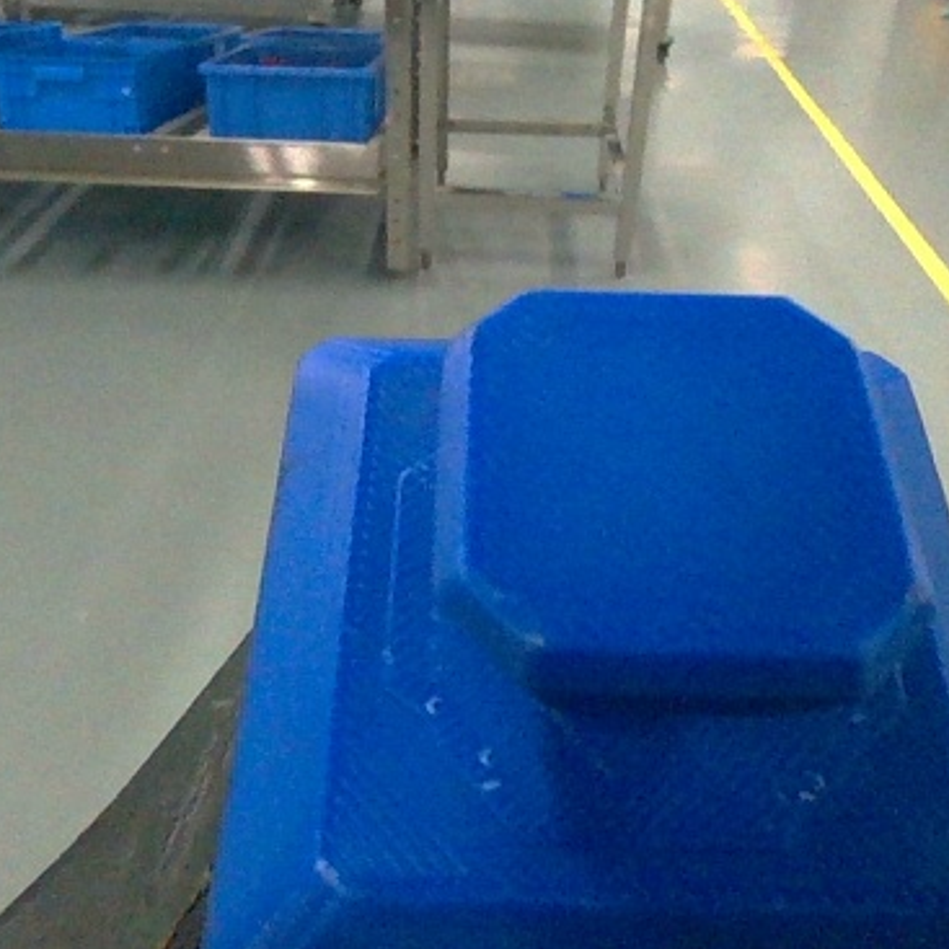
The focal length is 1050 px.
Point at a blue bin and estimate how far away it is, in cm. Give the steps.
Position in the image: (296, 84)
Edge pixels: (208, 85), (383, 85)
Apparent span = 383 - 208 = 175 px
Physical span ≈ 35.8 cm
Distance = focal length × physical span / apparent span = 1050 × 35.8 / 175 = 214.8 cm
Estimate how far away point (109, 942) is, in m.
0.060
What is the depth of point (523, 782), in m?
0.061
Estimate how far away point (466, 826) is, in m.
0.059
